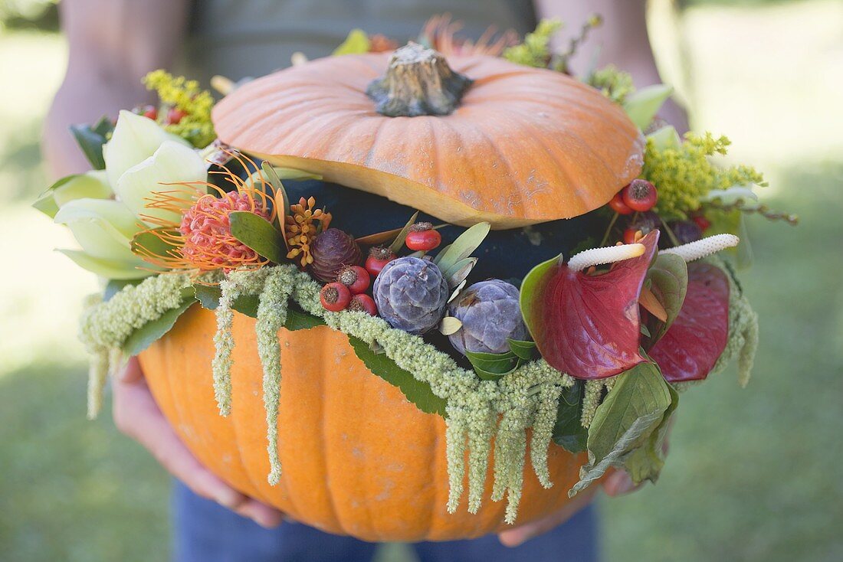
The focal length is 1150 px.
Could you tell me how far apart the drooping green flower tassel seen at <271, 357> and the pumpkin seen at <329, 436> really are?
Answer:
About 8.7cm.
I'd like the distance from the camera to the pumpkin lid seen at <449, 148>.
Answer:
About 63.3cm.
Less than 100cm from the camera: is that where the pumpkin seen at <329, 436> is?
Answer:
Yes.
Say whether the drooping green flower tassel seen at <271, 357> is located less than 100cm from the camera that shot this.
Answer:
Yes.
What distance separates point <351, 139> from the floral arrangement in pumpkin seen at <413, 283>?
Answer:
About 9.4cm.
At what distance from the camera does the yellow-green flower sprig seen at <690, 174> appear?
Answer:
About 68.2cm.
